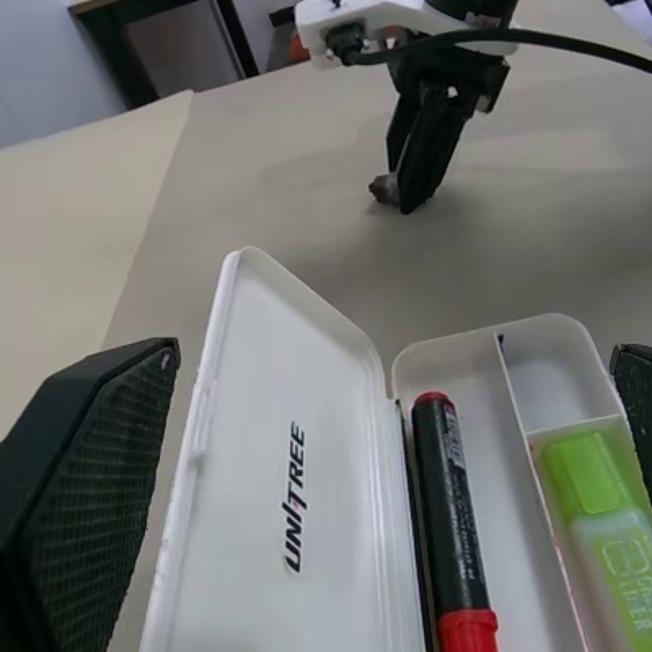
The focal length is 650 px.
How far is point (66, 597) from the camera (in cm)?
6.3
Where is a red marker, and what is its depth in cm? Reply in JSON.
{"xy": [465, 621], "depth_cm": 19.4}
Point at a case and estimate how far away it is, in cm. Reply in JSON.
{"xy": [284, 605], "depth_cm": 16.8}
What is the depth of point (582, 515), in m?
0.21
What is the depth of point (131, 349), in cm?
9.2
